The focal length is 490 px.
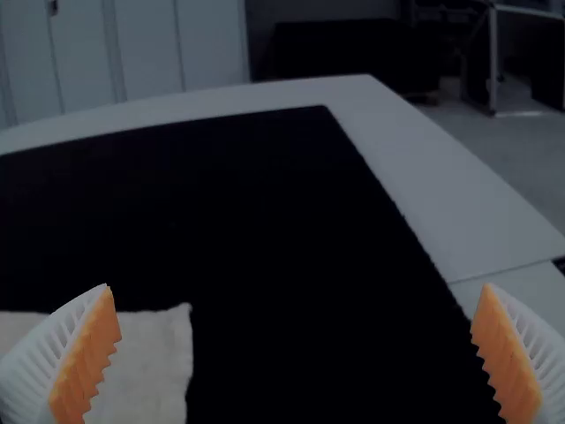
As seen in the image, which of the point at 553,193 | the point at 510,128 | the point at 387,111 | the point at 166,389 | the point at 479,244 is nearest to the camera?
the point at 166,389

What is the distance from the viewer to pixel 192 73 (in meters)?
3.308

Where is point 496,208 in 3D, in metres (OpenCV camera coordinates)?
(0.252, -0.016, 0.546)

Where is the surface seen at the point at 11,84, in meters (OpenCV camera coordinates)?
(-2.163, -1.063, 3.054)

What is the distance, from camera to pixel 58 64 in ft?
10.080

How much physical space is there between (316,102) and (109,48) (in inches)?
107.88

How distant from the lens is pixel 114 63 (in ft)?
10.358

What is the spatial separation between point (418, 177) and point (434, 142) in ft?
0.444

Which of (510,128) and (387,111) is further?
(510,128)

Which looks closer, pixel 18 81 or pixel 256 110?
pixel 256 110

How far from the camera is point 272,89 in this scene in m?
1.025

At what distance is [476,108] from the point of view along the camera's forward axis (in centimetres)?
310.5

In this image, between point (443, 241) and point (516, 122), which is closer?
point (443, 241)

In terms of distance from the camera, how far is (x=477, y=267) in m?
0.449

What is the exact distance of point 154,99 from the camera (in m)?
1.039

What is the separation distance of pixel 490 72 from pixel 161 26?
7.425ft

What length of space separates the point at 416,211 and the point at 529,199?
177.4 centimetres

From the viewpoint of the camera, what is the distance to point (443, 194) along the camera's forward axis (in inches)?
22.86

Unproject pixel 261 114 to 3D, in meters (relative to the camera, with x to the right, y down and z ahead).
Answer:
(-0.048, -0.188, 0.849)

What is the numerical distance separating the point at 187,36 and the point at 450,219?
3.054m

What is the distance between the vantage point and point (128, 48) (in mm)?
3117

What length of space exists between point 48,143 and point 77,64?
2692 mm

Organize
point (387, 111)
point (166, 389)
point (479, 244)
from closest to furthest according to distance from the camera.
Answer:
point (166, 389)
point (479, 244)
point (387, 111)
